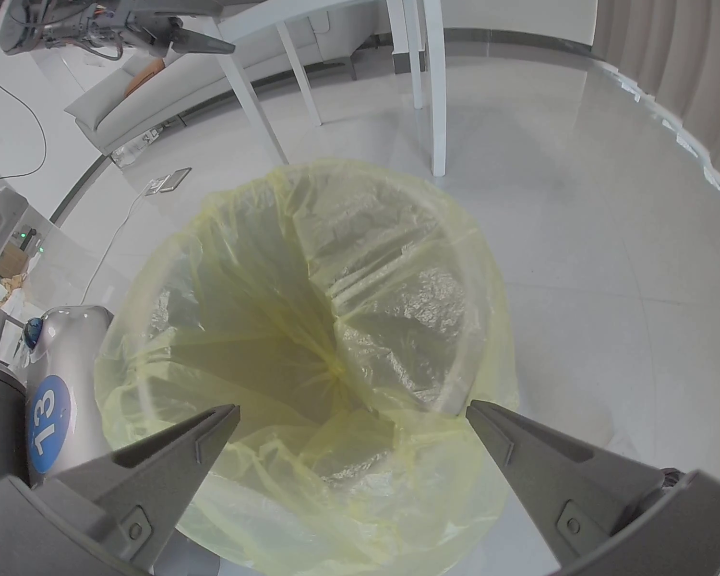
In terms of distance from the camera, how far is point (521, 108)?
0.591 meters

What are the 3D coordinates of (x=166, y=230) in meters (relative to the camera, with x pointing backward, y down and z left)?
(-0.648, -0.182, 0.612)

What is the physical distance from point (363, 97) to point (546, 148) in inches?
26.32

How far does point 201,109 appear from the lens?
1.411 metres

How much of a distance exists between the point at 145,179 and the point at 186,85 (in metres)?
0.582

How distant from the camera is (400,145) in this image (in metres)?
0.585

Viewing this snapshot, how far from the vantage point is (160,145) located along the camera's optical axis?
1.288 m

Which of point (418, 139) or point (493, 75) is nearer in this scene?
point (418, 139)

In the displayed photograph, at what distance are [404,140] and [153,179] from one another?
120.3 centimetres

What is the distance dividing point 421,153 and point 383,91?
500 millimetres

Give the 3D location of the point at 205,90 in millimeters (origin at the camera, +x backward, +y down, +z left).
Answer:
(-998, -1090, 849)

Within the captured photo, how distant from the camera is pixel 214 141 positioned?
3.094 feet

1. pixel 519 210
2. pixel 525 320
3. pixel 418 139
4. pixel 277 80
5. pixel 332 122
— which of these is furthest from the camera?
pixel 277 80

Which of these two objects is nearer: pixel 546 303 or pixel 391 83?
pixel 546 303

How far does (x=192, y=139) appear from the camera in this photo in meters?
1.082

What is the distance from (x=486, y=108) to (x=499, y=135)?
174 mm

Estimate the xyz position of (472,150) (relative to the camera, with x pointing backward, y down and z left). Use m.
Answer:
(-0.523, -0.326, -0.271)

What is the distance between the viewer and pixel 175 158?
99.6cm

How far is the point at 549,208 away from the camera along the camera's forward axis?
400 millimetres

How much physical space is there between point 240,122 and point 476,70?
1.101 meters

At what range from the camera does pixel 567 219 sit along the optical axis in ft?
1.243

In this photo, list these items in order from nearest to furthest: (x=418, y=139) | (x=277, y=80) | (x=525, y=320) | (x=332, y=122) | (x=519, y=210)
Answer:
(x=525, y=320), (x=519, y=210), (x=418, y=139), (x=332, y=122), (x=277, y=80)
